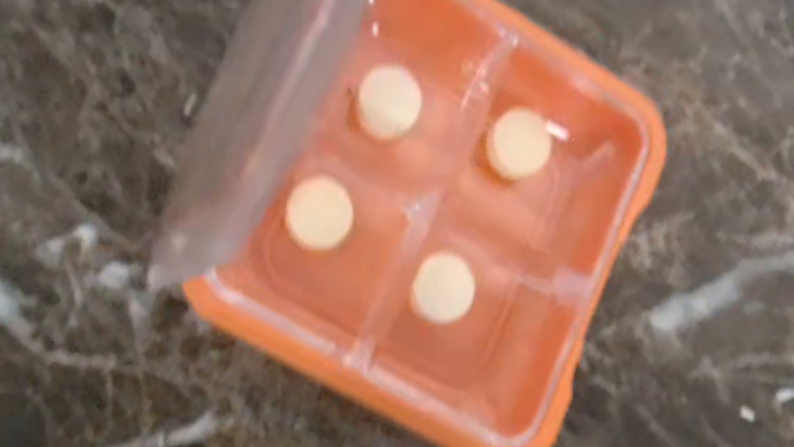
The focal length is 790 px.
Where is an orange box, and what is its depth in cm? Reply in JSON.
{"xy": [474, 381], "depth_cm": 13.1}
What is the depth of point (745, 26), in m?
0.164
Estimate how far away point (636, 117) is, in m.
0.138
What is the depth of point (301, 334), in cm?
12.2
